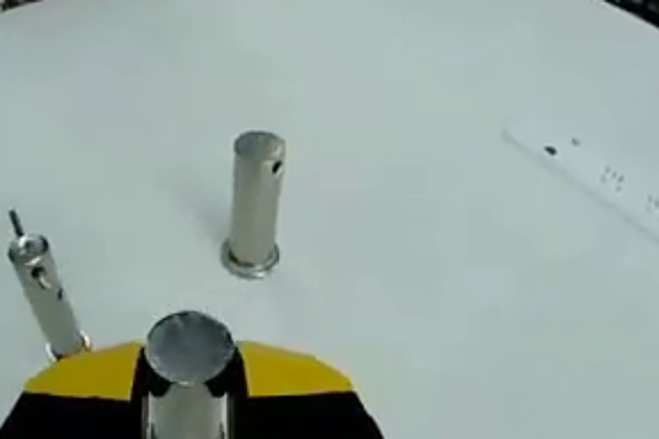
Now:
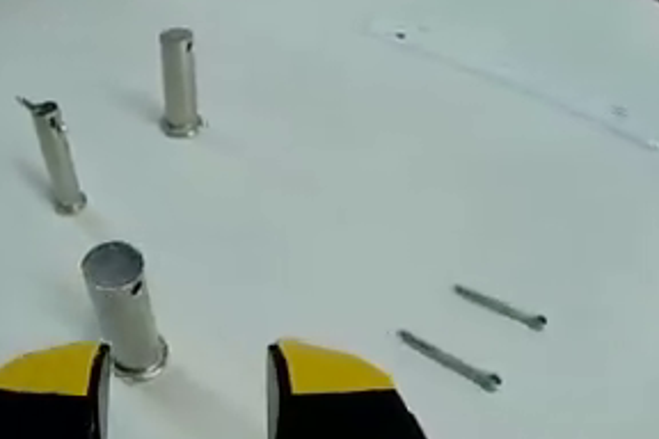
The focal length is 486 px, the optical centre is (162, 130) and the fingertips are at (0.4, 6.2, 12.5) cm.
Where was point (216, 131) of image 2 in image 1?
[293, 262]
